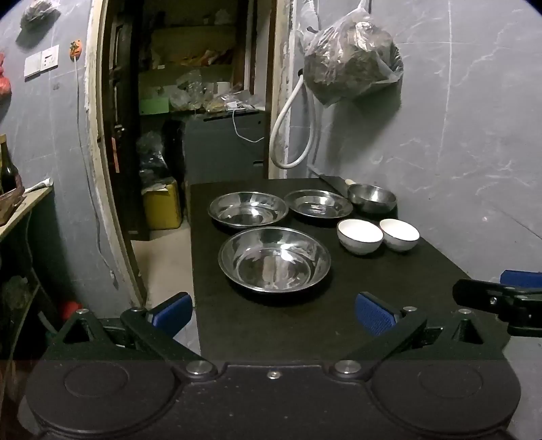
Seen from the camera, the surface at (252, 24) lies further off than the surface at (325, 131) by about 59.4 centimeters.
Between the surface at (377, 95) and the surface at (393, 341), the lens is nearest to the surface at (393, 341).
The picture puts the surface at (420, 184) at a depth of 50.0 centimeters.
